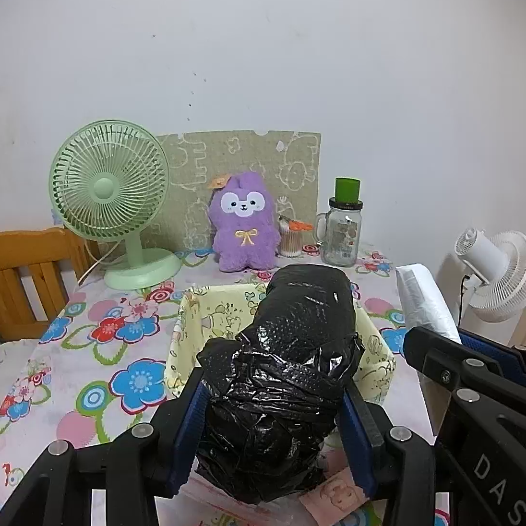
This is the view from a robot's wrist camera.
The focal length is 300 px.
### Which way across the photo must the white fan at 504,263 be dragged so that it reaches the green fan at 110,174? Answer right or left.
left

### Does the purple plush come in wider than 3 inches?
Yes

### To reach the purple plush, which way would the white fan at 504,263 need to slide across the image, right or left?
left

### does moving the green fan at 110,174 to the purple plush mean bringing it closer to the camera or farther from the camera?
farther

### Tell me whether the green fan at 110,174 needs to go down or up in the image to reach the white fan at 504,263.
down

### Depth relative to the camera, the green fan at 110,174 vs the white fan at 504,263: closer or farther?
closer

